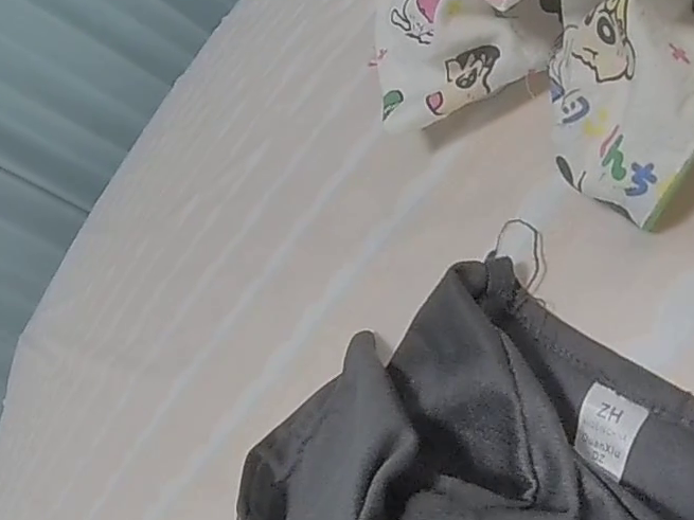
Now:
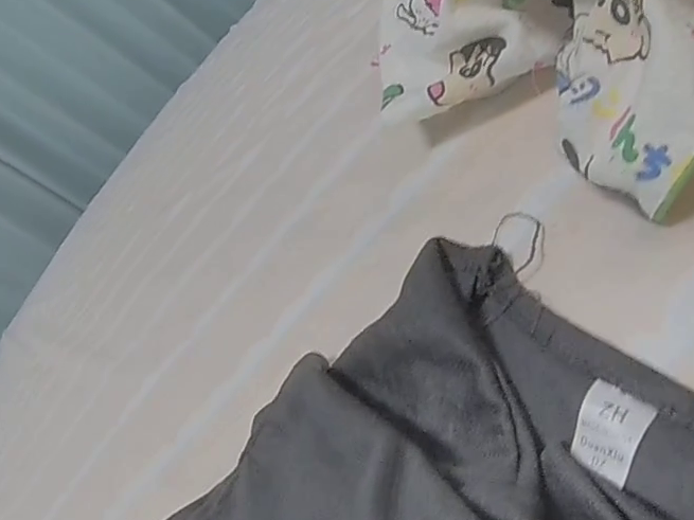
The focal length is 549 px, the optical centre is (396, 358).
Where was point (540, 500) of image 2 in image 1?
[549, 492]
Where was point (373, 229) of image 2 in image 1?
[382, 234]
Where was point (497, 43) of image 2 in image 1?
[491, 53]
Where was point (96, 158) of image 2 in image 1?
[98, 157]
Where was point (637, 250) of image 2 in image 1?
[628, 257]
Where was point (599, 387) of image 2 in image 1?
[597, 388]
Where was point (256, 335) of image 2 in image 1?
[278, 339]
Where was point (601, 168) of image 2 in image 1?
[593, 184]
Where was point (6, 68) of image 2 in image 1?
[1, 75]
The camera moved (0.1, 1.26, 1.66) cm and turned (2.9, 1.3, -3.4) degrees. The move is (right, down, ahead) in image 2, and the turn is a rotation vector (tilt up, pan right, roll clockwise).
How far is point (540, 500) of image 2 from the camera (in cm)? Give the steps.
Same point in image 1: (549, 492)
Lens distortion: small
With the camera's turn undone = (549, 492) rotated by (-2.9, -1.3, 3.4) degrees = (529, 530)
Parallax in y = 530 - 500 = 30 px
Pixels from centre = 530 - 358 = 172 px
Depth = (focal length * move down - pixels from centre * move ahead) / parallax = (549 * 1.26 - 172 * 1.66) / 30 = (691.74 - 285.52) / 30 = 406.22 / 30 = 13.5 cm
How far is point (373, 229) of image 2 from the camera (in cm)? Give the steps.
Same point in image 1: (382, 234)
Lens distortion: small
With the camera's turn undone = (382, 234) rotated by (-2.9, -1.3, 3.4) degrees = (376, 262)
Parallax in y = 262 - 229 = 33 px
Pixels from centre = 262 - 358 = -96 px
Depth = (focal length * move down - pixels from centre * move ahead) / parallax = (549 * 1.26 - (-96) * 1.66) / 33 = (691.74 - (-159.36)) / 33 = 851.1 / 33 = 25.8 cm
